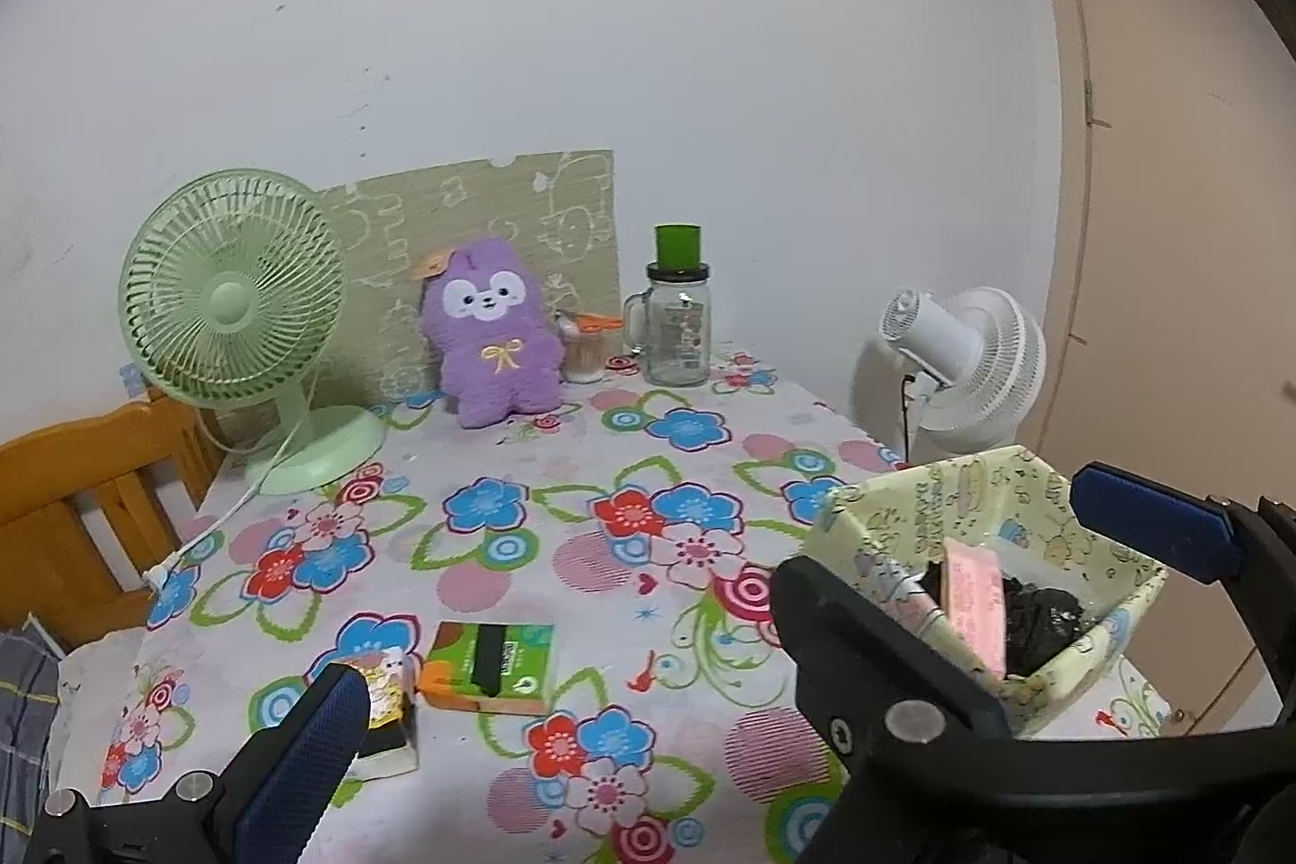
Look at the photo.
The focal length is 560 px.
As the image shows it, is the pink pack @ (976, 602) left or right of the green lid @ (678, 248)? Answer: Right.
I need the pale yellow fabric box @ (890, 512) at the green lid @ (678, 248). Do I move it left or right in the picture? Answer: Left.
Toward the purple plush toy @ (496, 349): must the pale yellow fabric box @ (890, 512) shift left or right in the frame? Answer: Left.
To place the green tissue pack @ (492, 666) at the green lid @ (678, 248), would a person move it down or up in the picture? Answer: Up.
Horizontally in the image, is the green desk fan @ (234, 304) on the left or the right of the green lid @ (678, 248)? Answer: Left.
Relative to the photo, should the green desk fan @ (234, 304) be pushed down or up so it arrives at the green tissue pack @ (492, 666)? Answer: Down.
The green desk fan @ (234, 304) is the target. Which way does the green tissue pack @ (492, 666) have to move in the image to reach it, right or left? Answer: Left.
